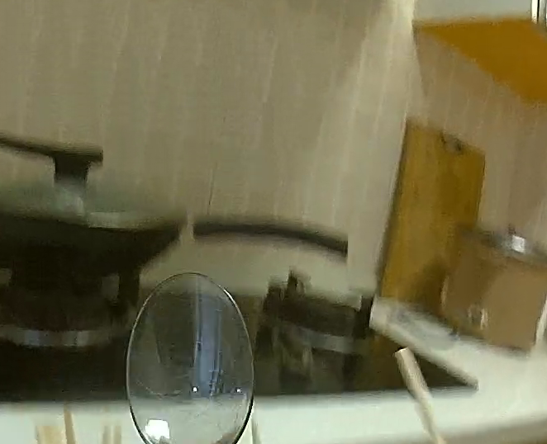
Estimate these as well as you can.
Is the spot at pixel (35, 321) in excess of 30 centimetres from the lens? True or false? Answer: True.
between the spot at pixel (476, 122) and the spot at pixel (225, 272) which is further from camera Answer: The spot at pixel (476, 122) is the more distant one.
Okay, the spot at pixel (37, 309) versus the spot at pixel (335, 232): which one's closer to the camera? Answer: the spot at pixel (37, 309)
